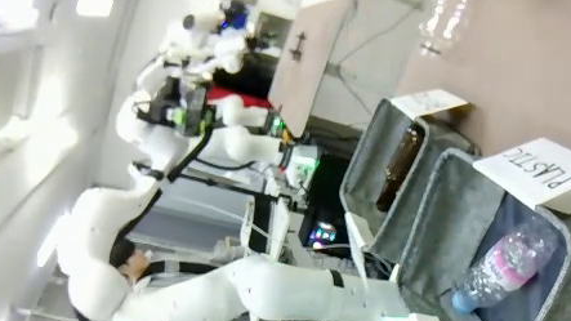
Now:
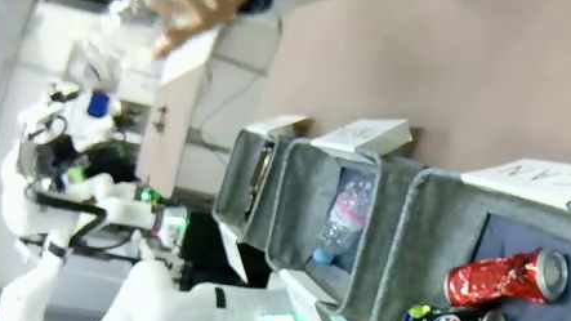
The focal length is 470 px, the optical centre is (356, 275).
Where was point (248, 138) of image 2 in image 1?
[390, 110]
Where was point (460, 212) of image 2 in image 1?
out of view
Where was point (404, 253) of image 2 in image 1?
out of view
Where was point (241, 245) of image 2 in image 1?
[367, 254]
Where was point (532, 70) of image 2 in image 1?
out of view
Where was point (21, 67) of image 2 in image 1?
out of view
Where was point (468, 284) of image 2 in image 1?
out of view
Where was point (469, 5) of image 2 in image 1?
out of view
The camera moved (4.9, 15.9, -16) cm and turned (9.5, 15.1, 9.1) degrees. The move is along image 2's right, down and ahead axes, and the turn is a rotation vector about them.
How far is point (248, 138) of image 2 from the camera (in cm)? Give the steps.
Match in image 1: (390, 110)
Lens distortion: too large to triangulate
Depth: about 104.9 cm
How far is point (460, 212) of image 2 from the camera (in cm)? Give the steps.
Match in image 1: out of view, so can't triangulate
Depth: about 54.3 cm
